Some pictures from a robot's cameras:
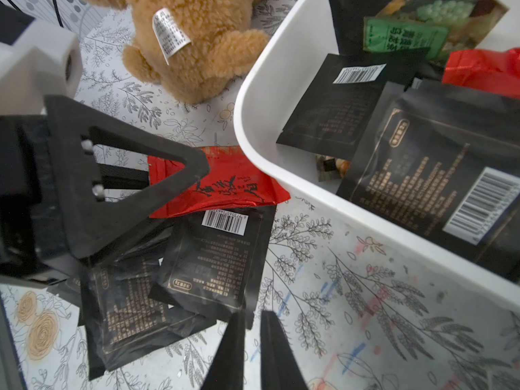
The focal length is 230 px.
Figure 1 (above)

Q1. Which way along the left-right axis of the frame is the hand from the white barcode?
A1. left

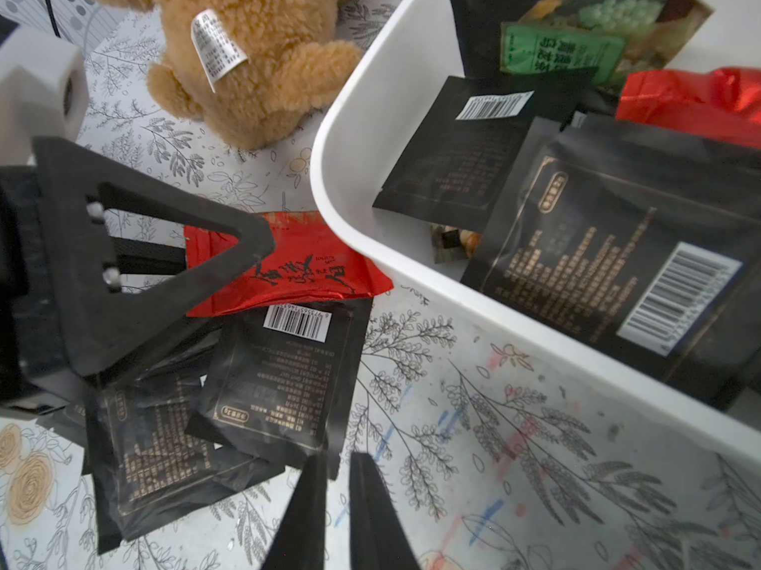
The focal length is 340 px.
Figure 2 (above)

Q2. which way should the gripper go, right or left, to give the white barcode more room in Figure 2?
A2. left

